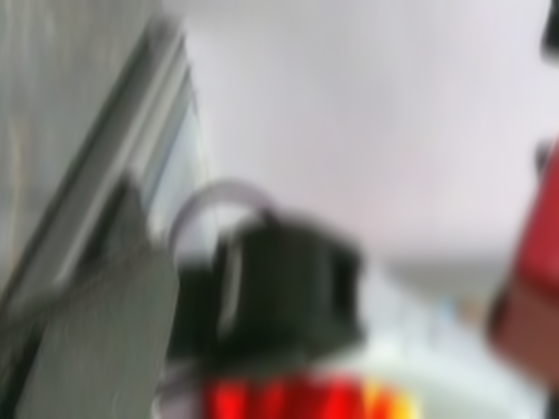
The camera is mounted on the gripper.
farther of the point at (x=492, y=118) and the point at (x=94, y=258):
point at (x=492, y=118)
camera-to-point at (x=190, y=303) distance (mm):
481
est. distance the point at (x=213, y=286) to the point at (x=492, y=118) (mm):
378
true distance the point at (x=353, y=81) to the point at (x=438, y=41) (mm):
86
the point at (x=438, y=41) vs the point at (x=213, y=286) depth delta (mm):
227
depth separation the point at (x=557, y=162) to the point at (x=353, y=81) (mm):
592
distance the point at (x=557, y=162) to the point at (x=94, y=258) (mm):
386
